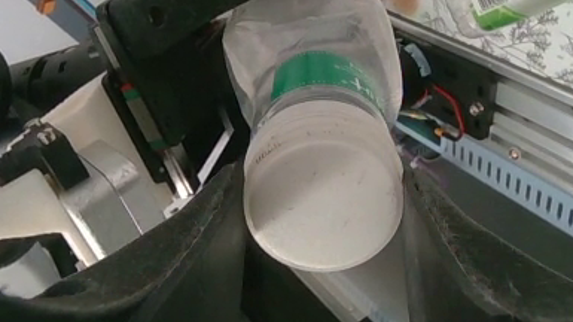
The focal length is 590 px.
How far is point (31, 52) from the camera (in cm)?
65.7
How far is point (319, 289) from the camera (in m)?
1.028
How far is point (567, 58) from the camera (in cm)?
43.7
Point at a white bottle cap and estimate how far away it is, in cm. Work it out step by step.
Pixel: (322, 163)
Edges: (323, 100), (323, 270)
Apparent size = 270 - 100 = 170 px
True size ≈ 4.2 cm
Distance = focal length × true size / apparent size = 590 × 4.2 / 170 = 14.6 cm
